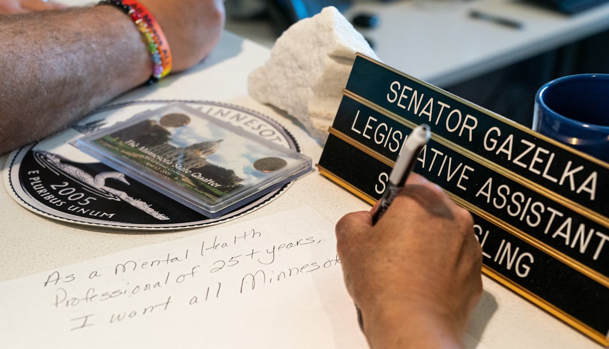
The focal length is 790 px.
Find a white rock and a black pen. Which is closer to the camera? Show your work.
White rock: pixel (310, 70), depth ≈ 62.9 cm
Black pen: pixel (399, 177), depth ≈ 45.0 cm
Comparison: 45.0 < 62.9
Closer: black pen
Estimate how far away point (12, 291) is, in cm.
49.5
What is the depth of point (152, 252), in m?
0.52
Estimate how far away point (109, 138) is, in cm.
62.5
